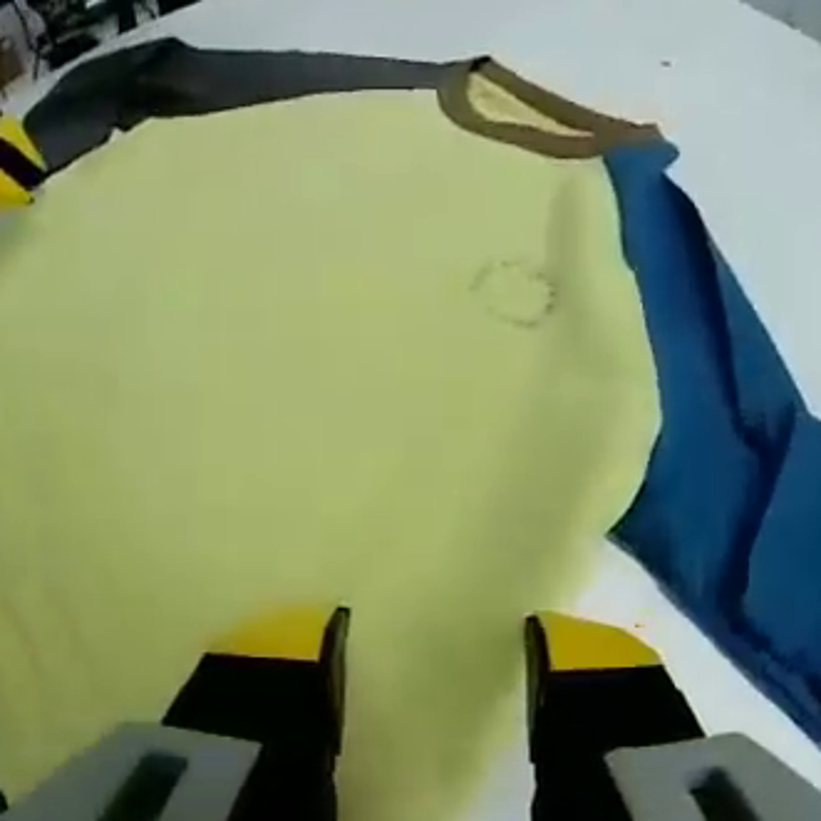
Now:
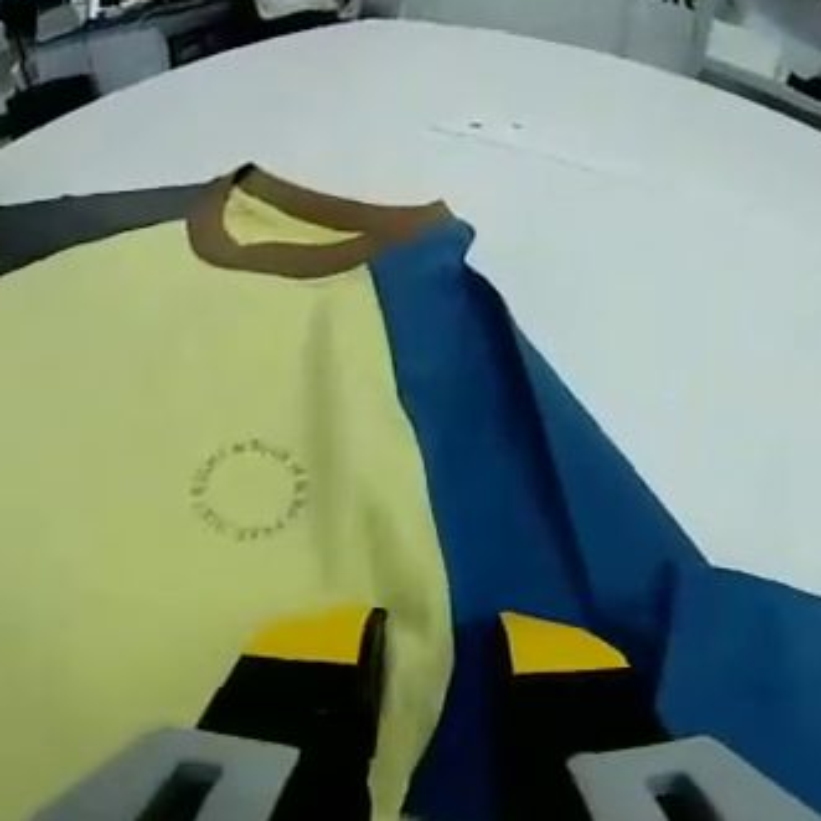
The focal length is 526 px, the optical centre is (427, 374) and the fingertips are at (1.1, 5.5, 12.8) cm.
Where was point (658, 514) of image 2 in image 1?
[785, 379]
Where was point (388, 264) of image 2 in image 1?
[617, 160]
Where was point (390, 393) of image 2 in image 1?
[618, 253]
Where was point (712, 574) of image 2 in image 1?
[814, 424]
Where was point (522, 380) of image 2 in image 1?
[709, 268]
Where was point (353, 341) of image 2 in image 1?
[590, 212]
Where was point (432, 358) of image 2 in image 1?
[648, 237]
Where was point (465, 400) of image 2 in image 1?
[668, 272]
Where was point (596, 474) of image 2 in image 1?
[752, 343]
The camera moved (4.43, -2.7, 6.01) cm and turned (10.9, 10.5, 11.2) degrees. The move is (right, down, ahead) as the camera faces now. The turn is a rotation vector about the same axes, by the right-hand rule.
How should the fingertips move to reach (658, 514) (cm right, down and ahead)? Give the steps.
Same point in image 1: (785, 379)
Lens distortion: too large to triangulate
Estimated depth ~ 13.4 cm
Right of the camera ~ 6.5 cm
Down from the camera ~ 3.9 cm
Offset = (right, down, depth) - fingertips = (6.5, 3.9, 13.4) - (1.1, 5.5, 12.8) = (5.4, -1.6, 0.6) cm
Between the fingers? no
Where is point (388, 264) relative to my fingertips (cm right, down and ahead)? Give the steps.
Same point in image 1: (617, 160)
Lens distortion: too large to triangulate
Estimated depth ~ 20.6 cm
Right of the camera = (x - centre x) * depth / focal length = (388 - 427) * 20.6 / 526 = -1.5 cm
Down from the camera = (y - centre y) * depth / focal length = (264 - 374) * 20.6 / 526 = -4.3 cm
Offset = (right, down, depth) - fingertips = (-1.5, -4.3, 20.6) - (1.1, 5.5, 12.8) = (-2.6, -9.8, 7.8) cm
Between the fingers? no
